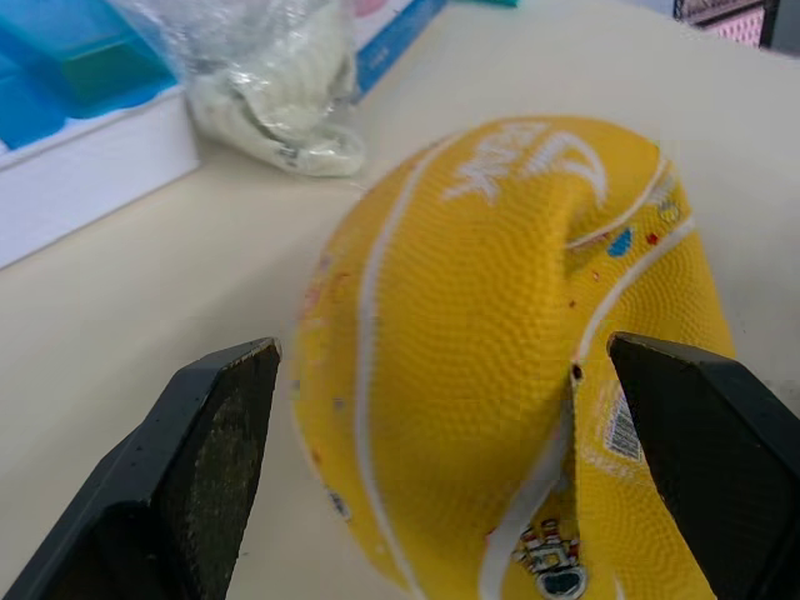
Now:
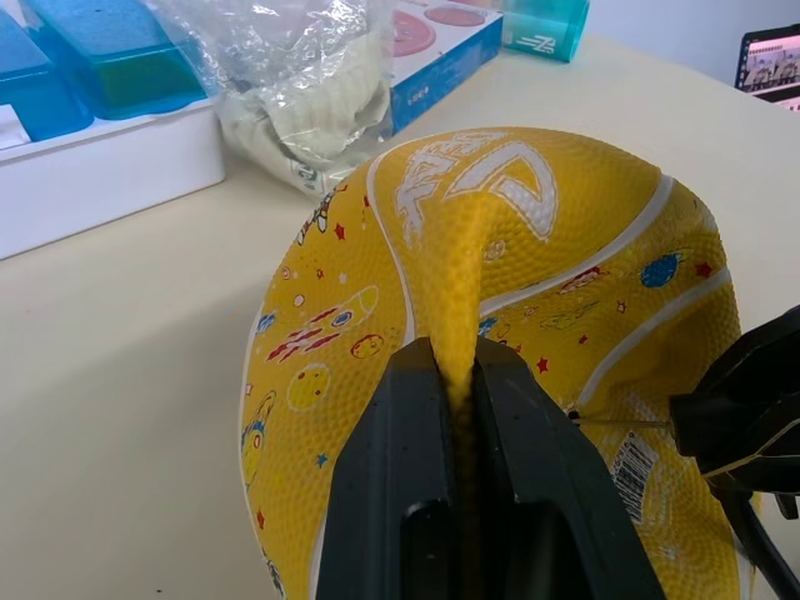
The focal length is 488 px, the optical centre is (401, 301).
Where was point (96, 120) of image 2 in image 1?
[69, 120]
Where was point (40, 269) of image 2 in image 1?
[36, 278]
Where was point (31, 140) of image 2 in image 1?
[10, 149]
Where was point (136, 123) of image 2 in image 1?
[111, 119]
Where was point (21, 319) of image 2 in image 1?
[33, 330]
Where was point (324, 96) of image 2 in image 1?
[296, 72]
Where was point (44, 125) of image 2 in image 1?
[19, 132]
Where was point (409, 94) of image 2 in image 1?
[371, 58]
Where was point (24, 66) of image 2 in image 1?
out of view
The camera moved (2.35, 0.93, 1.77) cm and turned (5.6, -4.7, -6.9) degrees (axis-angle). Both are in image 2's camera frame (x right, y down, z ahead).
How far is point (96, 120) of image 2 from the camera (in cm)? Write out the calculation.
Match in image 1: (69, 120)
Lens distortion: too large to triangulate
Depth ≈ 27.4 cm
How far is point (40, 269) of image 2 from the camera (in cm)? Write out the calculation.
Match in image 1: (36, 278)
Lens distortion: small
Without the rotation = (36, 278) rotated by (-5.6, 4.7, 6.9) degrees = (98, 287)
Parallax in x = 98 − 40 = 58 px
Pixels from centre = 98 − 401 = -303 px
Depth = (focal length × move right − pixels from centre × move ahead) ÷ parallax = (488 × 2.35 − (-303) × 1.77) ÷ 58 = (1146.8 − (-536.31)) ÷ 58 = 1683.11 ÷ 58 = 29.0 cm
